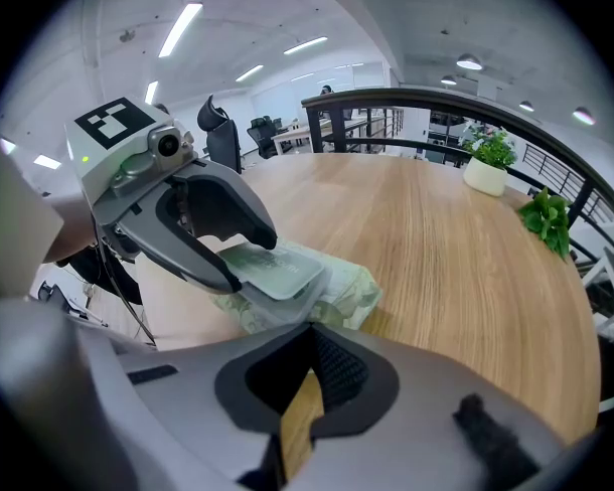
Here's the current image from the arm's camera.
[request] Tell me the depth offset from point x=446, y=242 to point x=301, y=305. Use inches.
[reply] -3.0 in
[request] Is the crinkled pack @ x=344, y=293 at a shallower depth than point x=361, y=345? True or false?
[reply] false
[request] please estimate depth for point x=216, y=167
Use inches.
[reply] 5.1 in
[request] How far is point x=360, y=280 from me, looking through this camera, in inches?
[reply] 5.0 in
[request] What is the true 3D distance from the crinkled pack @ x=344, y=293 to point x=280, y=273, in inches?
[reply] 2.1 in
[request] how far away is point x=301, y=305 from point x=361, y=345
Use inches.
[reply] 2.1 in
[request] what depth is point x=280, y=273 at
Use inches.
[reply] 4.8 in
